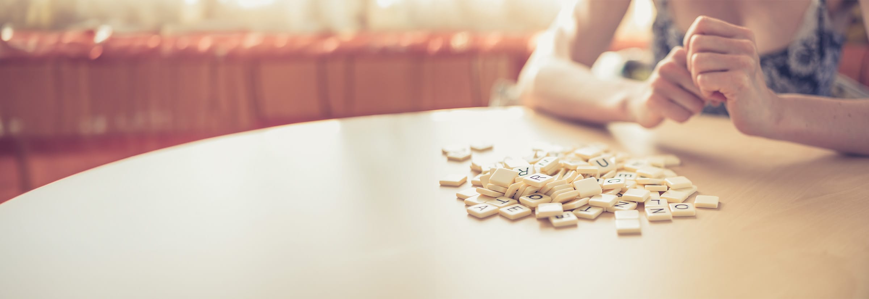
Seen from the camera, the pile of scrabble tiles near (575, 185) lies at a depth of 21.6 in.
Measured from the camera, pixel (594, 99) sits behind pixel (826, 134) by 6.0 in.
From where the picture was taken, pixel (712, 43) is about 25.0 in away.
